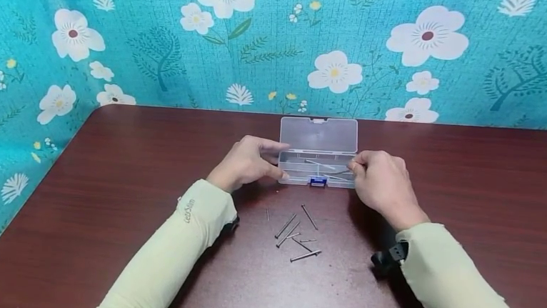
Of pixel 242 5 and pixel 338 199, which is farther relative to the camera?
pixel 338 199

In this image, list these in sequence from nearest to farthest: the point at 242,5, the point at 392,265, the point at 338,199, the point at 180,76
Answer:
1. the point at 392,265
2. the point at 242,5
3. the point at 338,199
4. the point at 180,76

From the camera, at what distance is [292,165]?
2.020ft

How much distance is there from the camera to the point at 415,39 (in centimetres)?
55.3

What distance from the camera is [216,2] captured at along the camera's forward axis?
1.682ft

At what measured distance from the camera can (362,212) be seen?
557mm

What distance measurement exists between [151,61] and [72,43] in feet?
0.513

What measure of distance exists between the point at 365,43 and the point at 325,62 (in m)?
0.073

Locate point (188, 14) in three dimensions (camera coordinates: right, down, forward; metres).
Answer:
(-0.142, -0.260, 0.533)

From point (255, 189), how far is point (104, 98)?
1.437 feet

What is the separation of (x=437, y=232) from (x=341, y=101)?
1.109 feet

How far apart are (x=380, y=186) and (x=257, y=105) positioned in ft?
1.095

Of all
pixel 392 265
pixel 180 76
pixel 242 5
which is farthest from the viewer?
pixel 180 76

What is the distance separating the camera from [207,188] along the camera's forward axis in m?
0.459

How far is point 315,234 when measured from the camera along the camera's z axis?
0.538 m

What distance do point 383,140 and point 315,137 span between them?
14.7 centimetres

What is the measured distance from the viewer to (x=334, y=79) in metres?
0.625

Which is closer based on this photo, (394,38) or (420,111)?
(394,38)

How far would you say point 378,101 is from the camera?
661 mm

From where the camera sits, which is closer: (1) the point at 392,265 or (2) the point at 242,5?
(1) the point at 392,265

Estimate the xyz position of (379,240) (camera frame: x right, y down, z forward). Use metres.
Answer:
(0.154, 0.140, 0.533)

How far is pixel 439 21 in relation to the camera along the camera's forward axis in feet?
1.726

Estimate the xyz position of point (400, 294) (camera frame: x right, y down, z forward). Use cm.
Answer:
(16.4, 20.2, 48.5)
